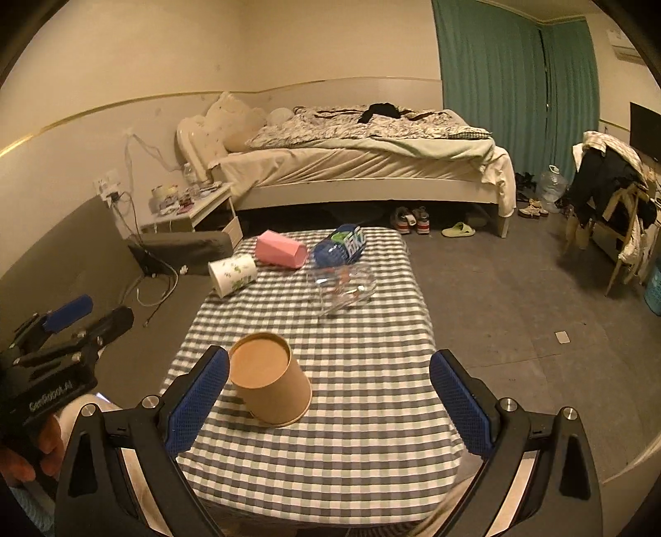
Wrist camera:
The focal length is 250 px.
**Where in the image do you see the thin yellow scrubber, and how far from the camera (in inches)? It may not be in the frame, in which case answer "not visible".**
not visible

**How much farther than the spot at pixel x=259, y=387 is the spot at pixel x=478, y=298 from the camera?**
33.4 in

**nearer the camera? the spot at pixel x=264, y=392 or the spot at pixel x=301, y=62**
The spot at pixel x=264, y=392

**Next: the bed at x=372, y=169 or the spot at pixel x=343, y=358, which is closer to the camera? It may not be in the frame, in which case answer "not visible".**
The spot at pixel x=343, y=358

